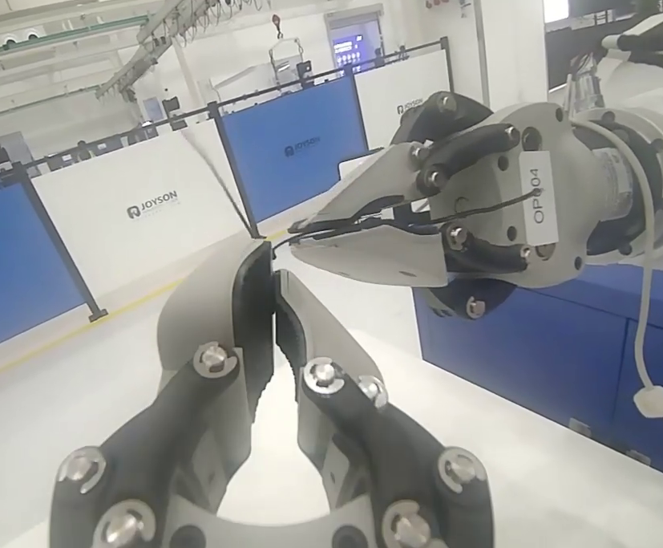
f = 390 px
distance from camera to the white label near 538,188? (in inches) around 7.5 inches
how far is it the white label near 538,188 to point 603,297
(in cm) around 32.5 centimeters
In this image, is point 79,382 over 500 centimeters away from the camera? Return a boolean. false
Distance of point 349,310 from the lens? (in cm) around 206.7 centimeters
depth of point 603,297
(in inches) around 17.4 inches
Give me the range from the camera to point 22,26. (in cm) around 457.9 centimeters
